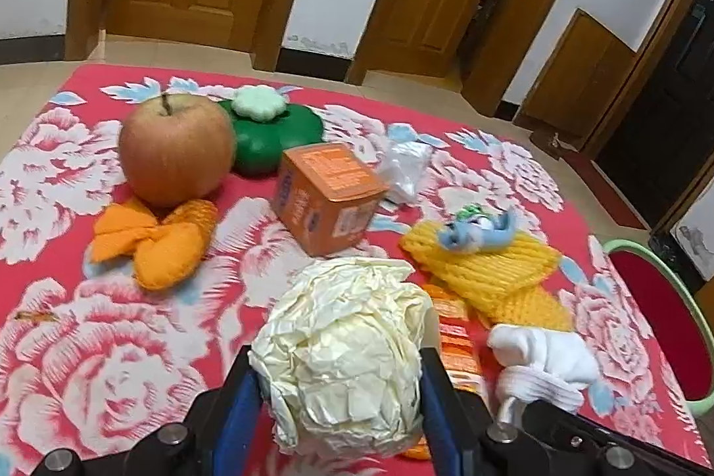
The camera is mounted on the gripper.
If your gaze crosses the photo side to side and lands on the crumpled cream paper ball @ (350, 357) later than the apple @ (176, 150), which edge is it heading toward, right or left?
right

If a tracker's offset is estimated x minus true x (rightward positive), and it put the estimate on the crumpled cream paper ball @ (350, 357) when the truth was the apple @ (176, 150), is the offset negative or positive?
positive

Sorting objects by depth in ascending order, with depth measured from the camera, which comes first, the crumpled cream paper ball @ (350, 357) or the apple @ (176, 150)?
the crumpled cream paper ball

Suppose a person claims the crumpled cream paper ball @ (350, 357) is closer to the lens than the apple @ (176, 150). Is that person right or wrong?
right

